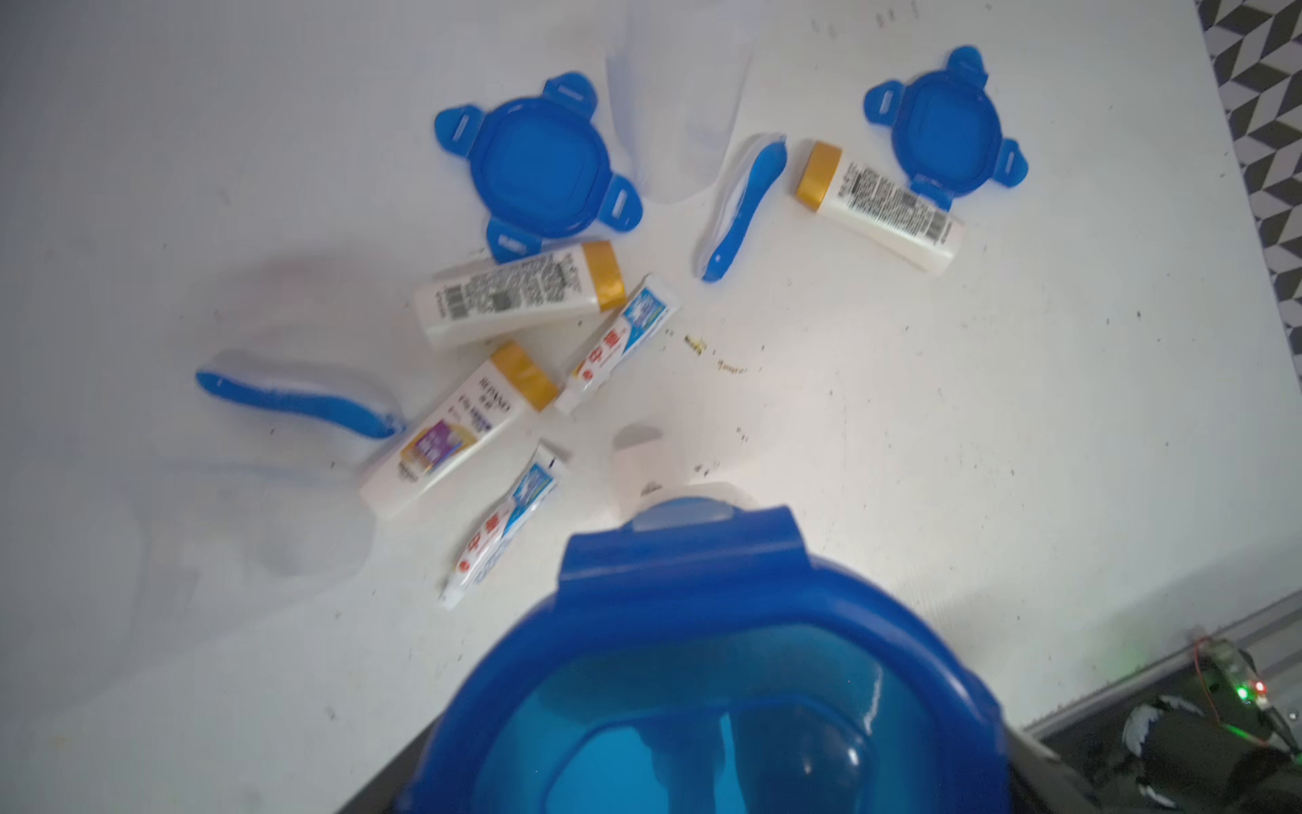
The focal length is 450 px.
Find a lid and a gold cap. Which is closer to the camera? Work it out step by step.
Lid: pixel (938, 114), depth ≈ 33.5 cm
Gold cap: pixel (513, 360), depth ≈ 27.6 cm
Compare the depths: 27.6 < 33.5
Closer to the camera: gold cap
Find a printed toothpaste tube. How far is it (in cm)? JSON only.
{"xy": [544, 470], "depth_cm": 28.5}
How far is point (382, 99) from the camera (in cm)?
29.2
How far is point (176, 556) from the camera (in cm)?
26.4
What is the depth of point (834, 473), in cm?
32.2
